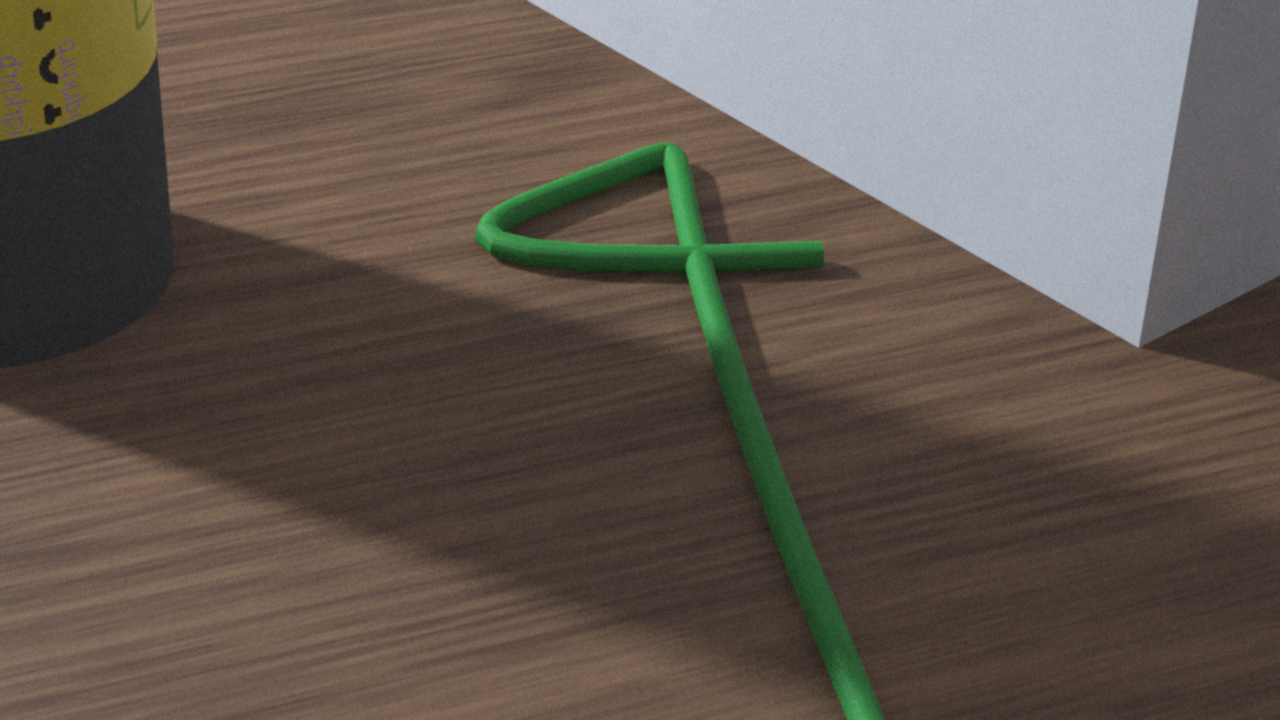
what depth is the spot at pixel (711, 356) at
Give it in cm. Roughly is fine.

40 cm.

what depth is the spot at pixel (1143, 116) at
Give it in cm. Roughly is fine.

39 cm.

what depth is the spot at pixel (173, 224) at
Give it in cm. Roughly is fine.

43 cm.

what depth is the spot at pixel (331, 279) at
Give it in cm. Roughly is fine.

42 cm.

what depth is the spot at pixel (1272, 35) at
Give it in cm. Roughly is fine.

39 cm.

what depth is the spot at pixel (174, 163) at
Give it in cm. Roughly is fine.

45 cm.

Any idea how far the spot at pixel (1272, 35) is from the spot at pixel (173, 224), in cm? Roughly is fine.

19 cm.

If I'm looking through this camera, how far away is the spot at pixel (809, 46), in cm? Roughly is fine.

45 cm.

